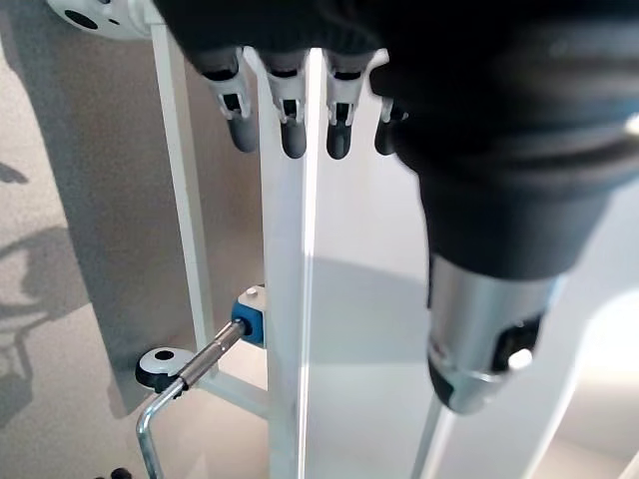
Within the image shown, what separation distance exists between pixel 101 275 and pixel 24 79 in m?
0.342

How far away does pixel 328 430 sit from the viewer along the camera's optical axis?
0.312 metres

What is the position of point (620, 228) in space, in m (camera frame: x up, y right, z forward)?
(0.015, 0.153, 0.161)

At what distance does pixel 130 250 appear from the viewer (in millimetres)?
650

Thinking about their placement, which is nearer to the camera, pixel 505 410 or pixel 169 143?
pixel 505 410

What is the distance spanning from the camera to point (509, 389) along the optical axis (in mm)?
212

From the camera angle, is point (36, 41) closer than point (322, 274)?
No

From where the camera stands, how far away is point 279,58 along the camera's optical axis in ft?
0.357

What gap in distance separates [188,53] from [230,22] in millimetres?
23

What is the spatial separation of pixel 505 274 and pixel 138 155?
713 mm

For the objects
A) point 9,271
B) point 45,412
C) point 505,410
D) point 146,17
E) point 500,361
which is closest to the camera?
point 500,361

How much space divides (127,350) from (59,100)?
1.679ft

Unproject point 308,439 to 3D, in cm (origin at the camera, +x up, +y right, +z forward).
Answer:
(-19.6, -2.0, 33.4)

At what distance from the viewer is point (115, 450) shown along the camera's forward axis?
0.751 meters

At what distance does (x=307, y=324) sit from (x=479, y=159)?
24.4 cm

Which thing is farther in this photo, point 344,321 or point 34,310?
point 34,310

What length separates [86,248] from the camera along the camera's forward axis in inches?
22.77

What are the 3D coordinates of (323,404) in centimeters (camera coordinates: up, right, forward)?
(-14.4, -0.2, 30.4)

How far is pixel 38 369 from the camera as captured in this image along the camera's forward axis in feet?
1.842

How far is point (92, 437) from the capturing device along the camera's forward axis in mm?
689

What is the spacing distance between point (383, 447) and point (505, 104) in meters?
0.306

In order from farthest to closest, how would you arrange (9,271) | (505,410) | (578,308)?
(9,271)
(505,410)
(578,308)

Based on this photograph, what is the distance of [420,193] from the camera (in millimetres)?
67
